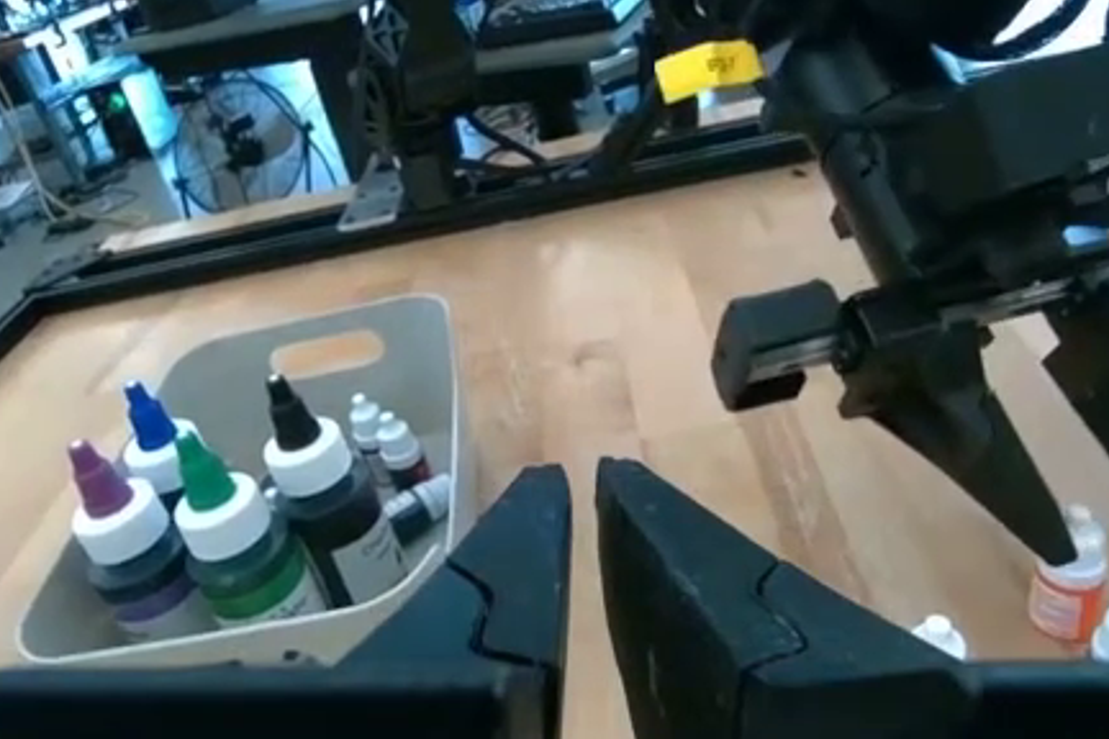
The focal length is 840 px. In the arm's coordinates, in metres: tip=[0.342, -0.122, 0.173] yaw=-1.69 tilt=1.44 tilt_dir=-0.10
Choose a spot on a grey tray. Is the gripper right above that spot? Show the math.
Grey tray: at (414, 342)
Spot straight below the gripper: below the image
Error right in the image: about -0.072 m
Error up in the image: about 0.272 m
Image right, in the arm's axes = (cos(yaw), sin(yaw)) = (cos(-1.69), sin(-1.69)) = (-0.119, -0.993)
Image up, in the arm's axes = (-sin(yaw), cos(yaw)) = (0.993, -0.119)
Move = error right * image right + error up * image up = -0.072 * (-0.119, -0.993) + 0.272 * (0.993, -0.119) = (0.279, 0.039) m
New position = tip + move = (0.342, -0.122) + (0.279, 0.039) = (0.621, -0.083) m
Distance to move = sqrt(0.279^2 + 0.039^2) = 0.282 m
Lined up (within 0.02 m)? 0.282 >= 0.02, so no
